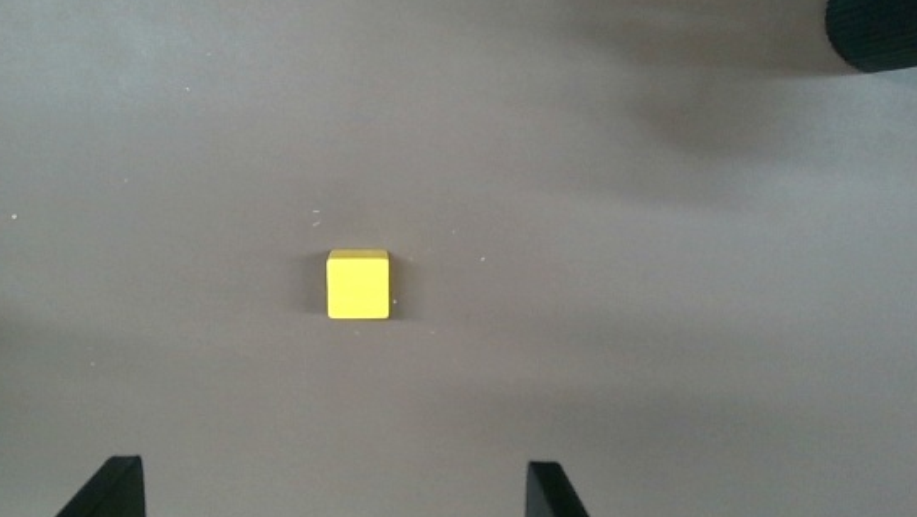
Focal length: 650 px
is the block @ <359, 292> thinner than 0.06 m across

yes

